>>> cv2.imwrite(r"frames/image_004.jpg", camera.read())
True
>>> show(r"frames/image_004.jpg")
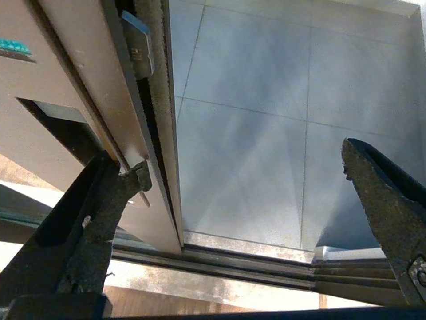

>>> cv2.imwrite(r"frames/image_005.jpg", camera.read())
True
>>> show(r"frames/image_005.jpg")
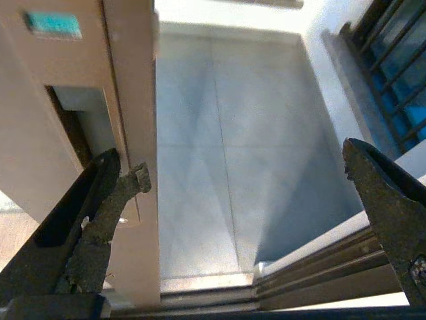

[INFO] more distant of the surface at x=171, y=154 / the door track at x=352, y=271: the surface at x=171, y=154
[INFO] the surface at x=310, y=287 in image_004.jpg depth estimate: 3.6 ft
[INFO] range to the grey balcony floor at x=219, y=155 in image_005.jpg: 4.4 ft
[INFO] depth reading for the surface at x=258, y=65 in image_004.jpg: 4.5 ft
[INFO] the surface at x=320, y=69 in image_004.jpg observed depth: 4.5 ft
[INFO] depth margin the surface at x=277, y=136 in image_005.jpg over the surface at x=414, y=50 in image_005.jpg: 1.3 ft
